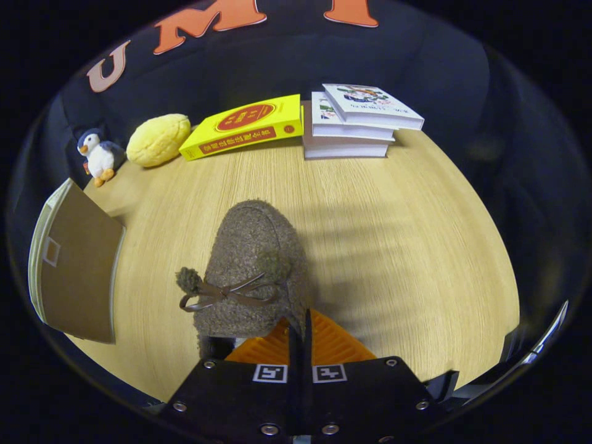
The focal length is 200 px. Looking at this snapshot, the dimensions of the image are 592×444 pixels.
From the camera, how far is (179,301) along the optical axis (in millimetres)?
205

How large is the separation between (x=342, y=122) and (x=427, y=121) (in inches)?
20.60

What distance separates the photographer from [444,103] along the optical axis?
451 millimetres

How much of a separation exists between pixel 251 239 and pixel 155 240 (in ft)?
0.779

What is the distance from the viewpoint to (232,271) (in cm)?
12.5

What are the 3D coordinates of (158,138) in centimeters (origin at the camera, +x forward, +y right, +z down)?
(33.0, -30.0, -21.2)

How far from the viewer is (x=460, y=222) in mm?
246

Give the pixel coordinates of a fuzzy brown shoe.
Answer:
(253,272)

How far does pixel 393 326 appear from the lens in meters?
0.167

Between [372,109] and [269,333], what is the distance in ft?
1.276

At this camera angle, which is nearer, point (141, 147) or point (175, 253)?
point (175, 253)

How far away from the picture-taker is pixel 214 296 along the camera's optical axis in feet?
0.358

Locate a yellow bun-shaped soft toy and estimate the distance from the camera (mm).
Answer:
(158, 140), 331 mm

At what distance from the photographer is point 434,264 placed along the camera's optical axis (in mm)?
207

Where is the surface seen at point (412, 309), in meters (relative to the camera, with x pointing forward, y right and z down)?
(0.175, 0.128, 0.110)

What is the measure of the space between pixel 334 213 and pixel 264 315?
0.199 metres

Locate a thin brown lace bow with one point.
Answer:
(224, 293)

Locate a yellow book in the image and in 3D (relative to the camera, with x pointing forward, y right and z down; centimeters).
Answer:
[244,126], at (33.8, -9.9, -20.9)

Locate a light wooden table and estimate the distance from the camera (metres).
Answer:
[394, 246], 0.231 metres

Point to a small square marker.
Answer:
[51,251]

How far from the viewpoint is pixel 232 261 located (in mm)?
129

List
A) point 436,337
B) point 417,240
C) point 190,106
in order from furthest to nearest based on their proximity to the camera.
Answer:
point 190,106 > point 417,240 > point 436,337
